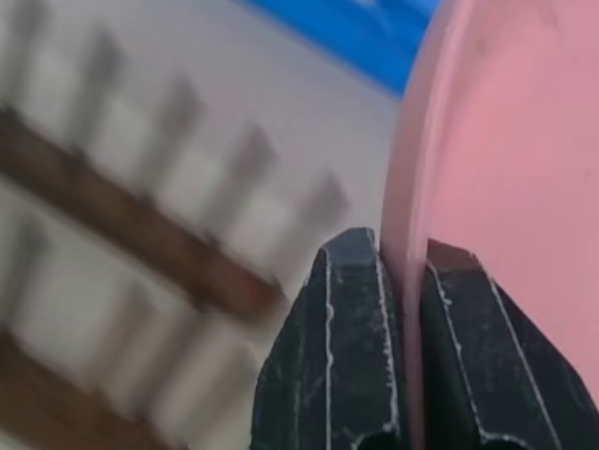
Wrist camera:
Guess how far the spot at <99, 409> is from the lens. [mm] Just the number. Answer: 258
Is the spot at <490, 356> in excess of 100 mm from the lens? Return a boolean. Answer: false
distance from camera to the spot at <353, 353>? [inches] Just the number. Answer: 2.6
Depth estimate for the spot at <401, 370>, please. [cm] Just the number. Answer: 6.6
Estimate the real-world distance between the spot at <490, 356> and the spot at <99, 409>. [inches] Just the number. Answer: 8.7
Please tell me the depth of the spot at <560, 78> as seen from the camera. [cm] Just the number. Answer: 13.7
